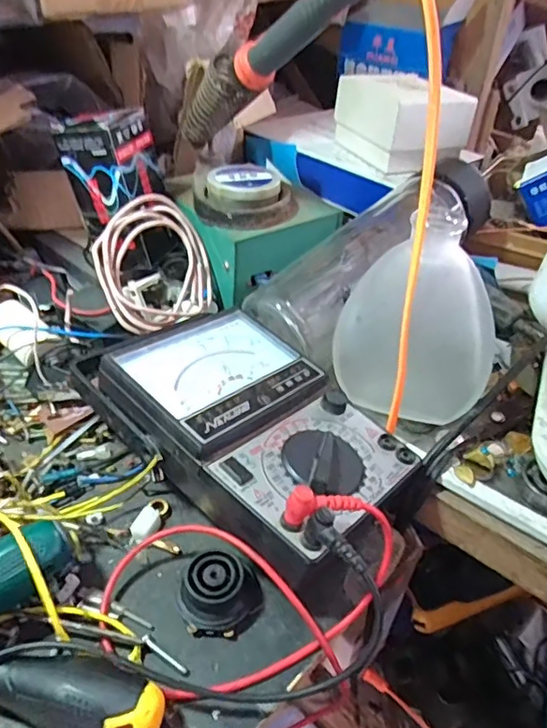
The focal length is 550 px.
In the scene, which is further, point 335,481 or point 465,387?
point 465,387

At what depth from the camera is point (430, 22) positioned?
0.800 ft

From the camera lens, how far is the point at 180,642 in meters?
0.266

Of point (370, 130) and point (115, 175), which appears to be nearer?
point (115, 175)

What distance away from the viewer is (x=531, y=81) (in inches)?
40.06

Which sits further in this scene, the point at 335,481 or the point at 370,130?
the point at 370,130

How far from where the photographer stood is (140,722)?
219 millimetres

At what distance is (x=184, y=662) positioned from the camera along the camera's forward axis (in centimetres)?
25.9

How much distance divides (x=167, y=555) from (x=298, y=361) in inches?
5.47

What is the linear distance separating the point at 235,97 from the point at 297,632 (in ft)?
1.090

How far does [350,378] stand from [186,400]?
4.33 inches

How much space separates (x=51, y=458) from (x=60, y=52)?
400 mm

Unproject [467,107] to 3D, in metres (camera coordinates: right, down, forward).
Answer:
(0.174, -0.230, 0.492)

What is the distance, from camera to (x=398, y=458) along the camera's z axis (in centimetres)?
31.5

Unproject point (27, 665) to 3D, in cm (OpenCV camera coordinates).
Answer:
(-10.5, 12.9, 23.4)

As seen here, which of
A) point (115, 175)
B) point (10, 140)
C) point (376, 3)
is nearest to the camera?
point (115, 175)

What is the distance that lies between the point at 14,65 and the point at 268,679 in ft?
1.838

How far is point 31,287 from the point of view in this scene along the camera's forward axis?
1.476ft

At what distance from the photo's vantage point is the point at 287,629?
0.272m

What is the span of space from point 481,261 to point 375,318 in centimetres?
15.9

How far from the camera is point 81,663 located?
23.4 cm

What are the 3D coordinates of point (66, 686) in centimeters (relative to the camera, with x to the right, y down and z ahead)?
(-8.4, 13.1, 22.3)

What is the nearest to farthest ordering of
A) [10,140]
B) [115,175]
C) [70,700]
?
[70,700], [115,175], [10,140]
